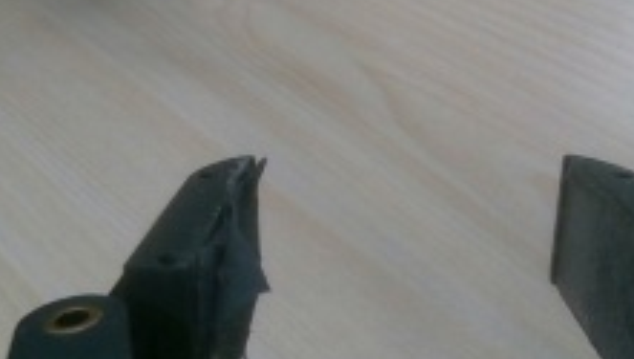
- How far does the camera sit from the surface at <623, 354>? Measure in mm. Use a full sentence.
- Along the camera's viewing axis, the surface at <623, 354> is 79 mm out.
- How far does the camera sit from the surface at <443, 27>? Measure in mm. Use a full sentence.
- Along the camera's viewing axis, the surface at <443, 27> is 277 mm out.
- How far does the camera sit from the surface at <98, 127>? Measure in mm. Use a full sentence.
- Along the camera's viewing axis, the surface at <98, 127> is 254 mm out.
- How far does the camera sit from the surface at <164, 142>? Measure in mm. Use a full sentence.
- Along the camera's viewing axis, the surface at <164, 142> is 247 mm out.
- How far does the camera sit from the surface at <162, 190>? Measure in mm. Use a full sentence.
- Along the camera's viewing axis, the surface at <162, 190> is 232 mm out.
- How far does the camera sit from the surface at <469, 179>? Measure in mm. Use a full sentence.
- Along the camera's viewing axis, the surface at <469, 179> is 226 mm out.
